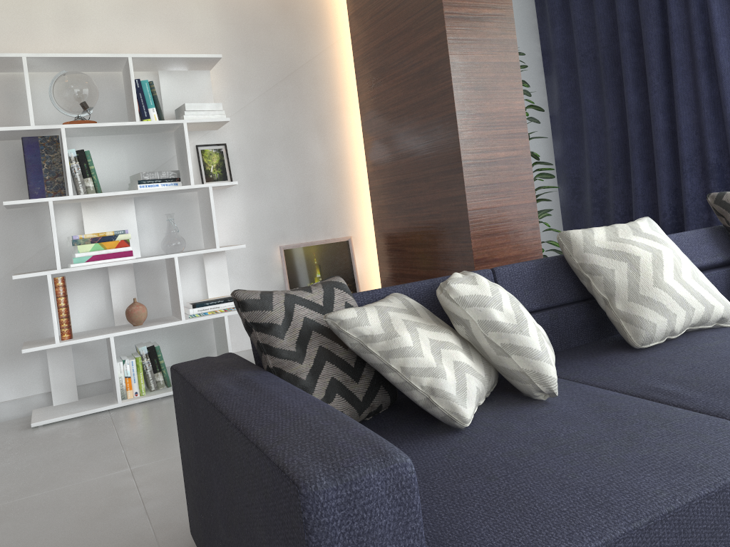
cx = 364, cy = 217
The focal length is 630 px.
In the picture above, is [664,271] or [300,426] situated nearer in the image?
[300,426]

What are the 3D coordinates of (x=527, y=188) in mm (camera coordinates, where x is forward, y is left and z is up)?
(3364, -866, 155)

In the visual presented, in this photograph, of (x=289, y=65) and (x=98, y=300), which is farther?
(x=289, y=65)

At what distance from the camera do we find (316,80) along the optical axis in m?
4.11

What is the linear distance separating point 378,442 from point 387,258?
3079 millimetres

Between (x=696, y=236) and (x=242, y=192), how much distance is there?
2476 millimetres

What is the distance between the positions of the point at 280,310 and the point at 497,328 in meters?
0.55

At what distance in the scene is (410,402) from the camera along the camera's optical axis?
171 cm

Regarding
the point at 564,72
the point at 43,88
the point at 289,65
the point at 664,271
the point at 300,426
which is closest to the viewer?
the point at 300,426

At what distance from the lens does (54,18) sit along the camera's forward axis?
11.3 feet

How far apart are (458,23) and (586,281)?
1.67m

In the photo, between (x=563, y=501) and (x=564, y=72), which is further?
(x=564, y=72)

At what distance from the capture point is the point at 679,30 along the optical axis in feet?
12.5

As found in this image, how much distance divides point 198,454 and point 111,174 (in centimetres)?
246

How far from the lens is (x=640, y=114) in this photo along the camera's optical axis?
413 centimetres

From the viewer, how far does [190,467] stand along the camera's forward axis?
61.6 inches

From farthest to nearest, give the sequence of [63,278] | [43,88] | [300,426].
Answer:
1. [43,88]
2. [63,278]
3. [300,426]

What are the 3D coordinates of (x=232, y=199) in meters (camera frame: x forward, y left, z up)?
(3.83, 0.81, 0.11)

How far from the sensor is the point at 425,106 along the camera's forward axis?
3.41 metres

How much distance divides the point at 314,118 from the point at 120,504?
263cm

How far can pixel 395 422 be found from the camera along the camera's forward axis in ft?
5.09

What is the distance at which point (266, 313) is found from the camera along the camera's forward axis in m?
1.48

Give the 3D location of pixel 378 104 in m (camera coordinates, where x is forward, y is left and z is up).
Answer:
(3.87, -0.09, 0.70)
